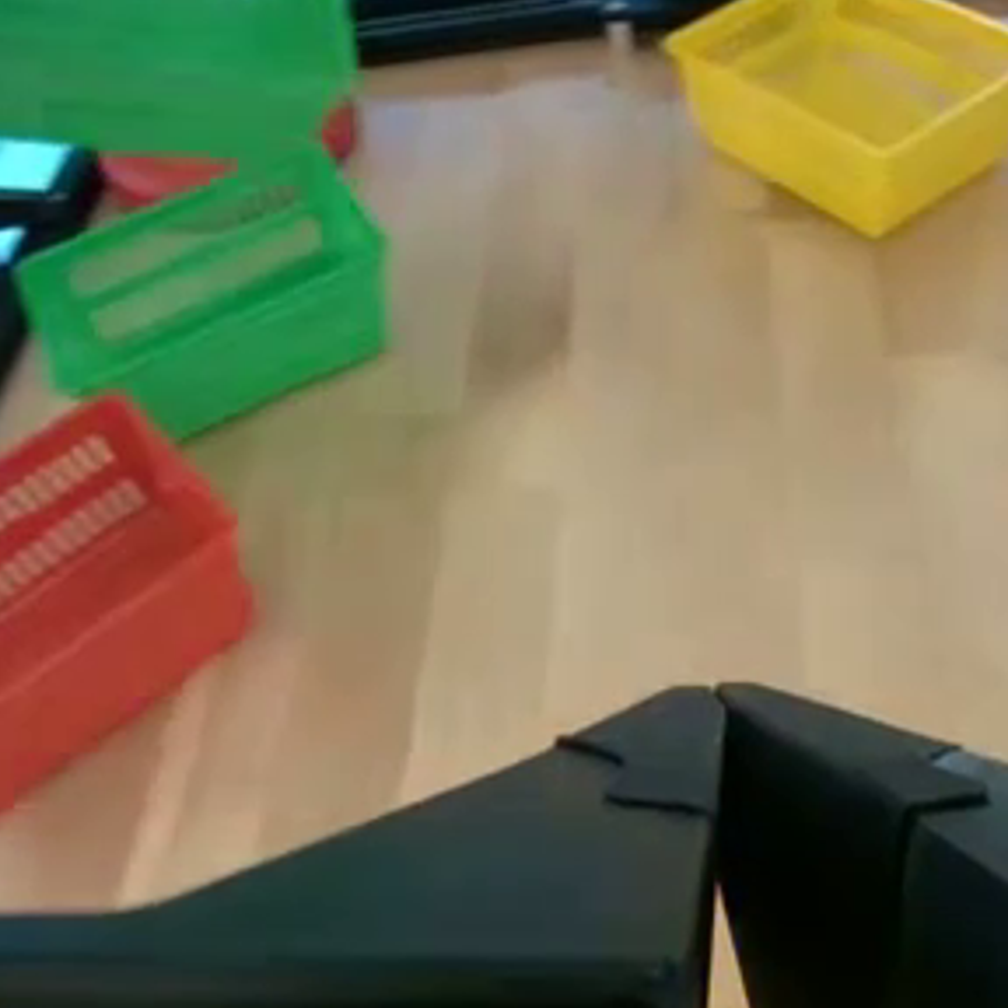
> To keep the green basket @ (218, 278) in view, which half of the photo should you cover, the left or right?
right
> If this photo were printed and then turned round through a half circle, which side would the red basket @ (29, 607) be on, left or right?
right
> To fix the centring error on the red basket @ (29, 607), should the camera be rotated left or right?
left
